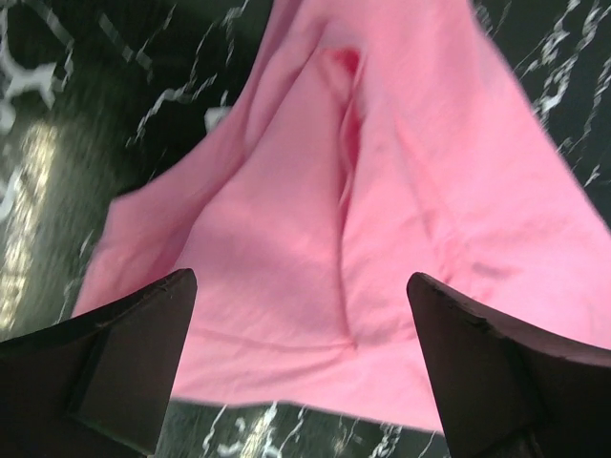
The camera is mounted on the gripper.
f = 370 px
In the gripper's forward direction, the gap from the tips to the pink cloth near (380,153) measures 7.9 cm.
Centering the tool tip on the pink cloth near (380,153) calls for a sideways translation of 4.0 cm right.
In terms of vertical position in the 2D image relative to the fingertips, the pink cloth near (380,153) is further up.
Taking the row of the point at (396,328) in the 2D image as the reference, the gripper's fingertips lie above it.
